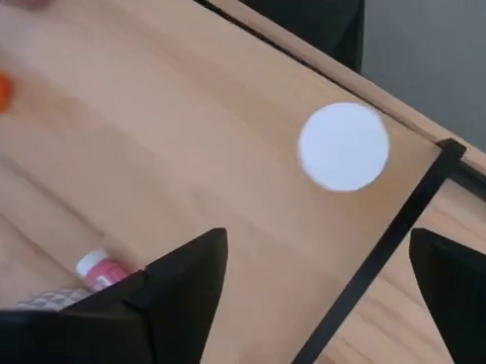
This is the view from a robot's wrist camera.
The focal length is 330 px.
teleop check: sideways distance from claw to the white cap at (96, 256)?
Left 0.261 meters
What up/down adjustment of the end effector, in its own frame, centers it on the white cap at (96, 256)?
Down 0.179 meters
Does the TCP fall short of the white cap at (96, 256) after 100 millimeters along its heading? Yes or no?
Yes
